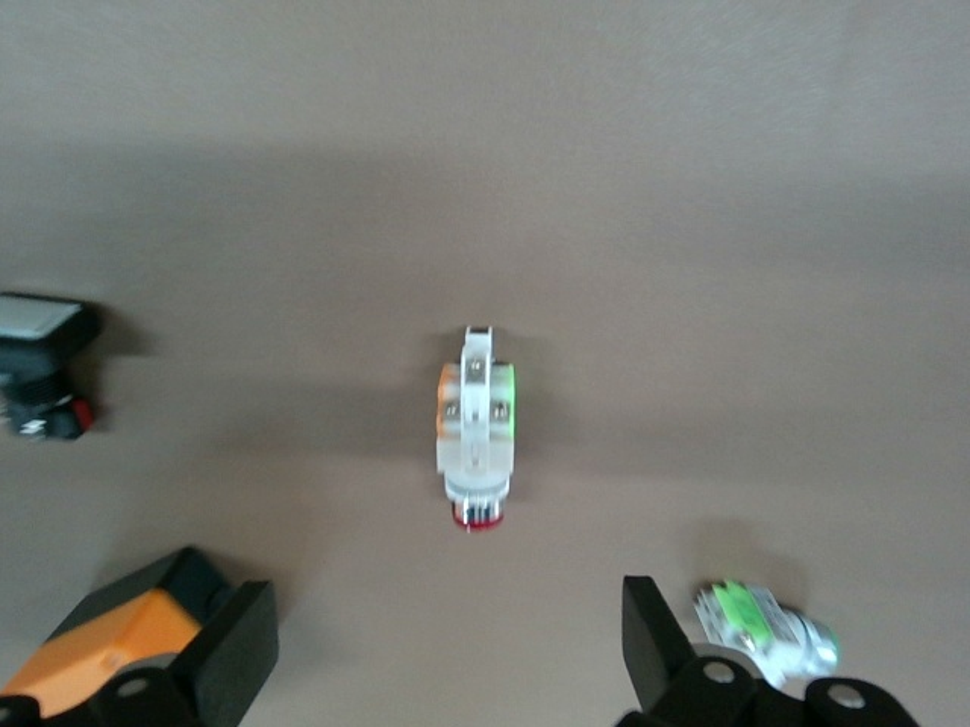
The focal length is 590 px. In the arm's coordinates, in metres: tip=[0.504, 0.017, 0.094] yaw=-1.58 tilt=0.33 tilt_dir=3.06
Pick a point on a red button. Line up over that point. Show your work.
Red button: pixel (478, 432)
Spot straight below the gripper: (467, 458)
Error right in the picture ≈ 0.004 m
Error up in the picture ≈ 0.011 m
Picture right, in the arm's axes = (cos(yaw), sin(yaw)) = (cos(-1.58), sin(-1.58)) = (-0.009, -1.000)
Picture up, in the arm's axes = (-sin(yaw), cos(yaw)) = (1.000, -0.009)
Move = error right × picture right + error up × picture up = 0.004 × (-0.009, -1.000) + 0.011 × (1.000, -0.009) = (0.011, -0.004) m
Goal = tip + move = (0.504, 0.017) + (0.011, -0.004) = (0.515, 0.013) m
Distance to move = √(0.011² + (-0.004)²) = 0.012 m
Lined up to begin with (within 0.02 m)? 0.012 < 0.02, so yes
